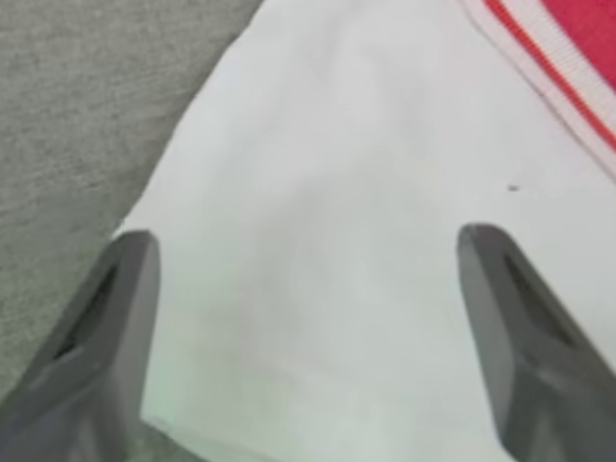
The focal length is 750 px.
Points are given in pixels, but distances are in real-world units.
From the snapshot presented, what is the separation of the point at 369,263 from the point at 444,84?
41 millimetres

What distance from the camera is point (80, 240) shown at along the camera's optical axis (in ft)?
0.470

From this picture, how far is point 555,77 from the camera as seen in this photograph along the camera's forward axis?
15.8cm

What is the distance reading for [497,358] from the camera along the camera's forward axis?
8.6cm

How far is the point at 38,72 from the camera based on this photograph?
0.148 metres

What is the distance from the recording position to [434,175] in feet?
0.496

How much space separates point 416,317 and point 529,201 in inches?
1.29

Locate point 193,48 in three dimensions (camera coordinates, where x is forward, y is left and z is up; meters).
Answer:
(0.154, 0.024, 0.038)

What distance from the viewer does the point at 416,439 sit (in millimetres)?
148

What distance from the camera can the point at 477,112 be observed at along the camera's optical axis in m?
0.155

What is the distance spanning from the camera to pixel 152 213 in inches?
5.59

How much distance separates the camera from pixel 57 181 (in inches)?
5.69

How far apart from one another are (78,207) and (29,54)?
33 millimetres

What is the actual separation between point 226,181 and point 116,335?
0.220 ft

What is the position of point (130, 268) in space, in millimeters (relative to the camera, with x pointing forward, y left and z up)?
(93, 22, -4)

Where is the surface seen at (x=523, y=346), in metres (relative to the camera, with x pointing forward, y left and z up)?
(0.081, -0.023, -0.012)

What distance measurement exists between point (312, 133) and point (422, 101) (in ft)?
0.079
